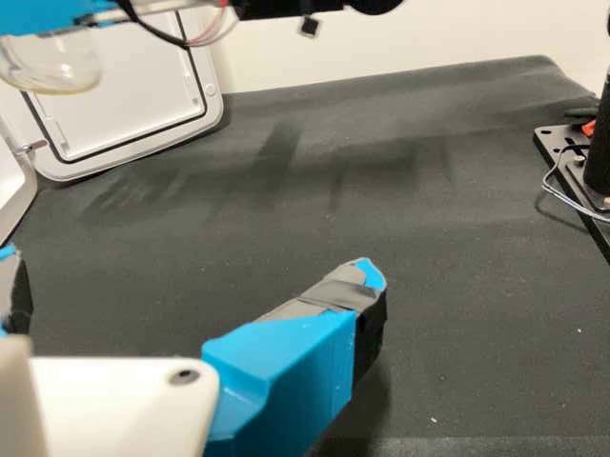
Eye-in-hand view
the spot at pixel (63, 285)-to-spot at pixel (490, 49) depth gap	28.8 cm
lens-to-spot at pixel (379, 151) distance	47.5 cm
farther-by the spot at pixel (517, 176) vs the spot at pixel (431, 342)	13.4 cm
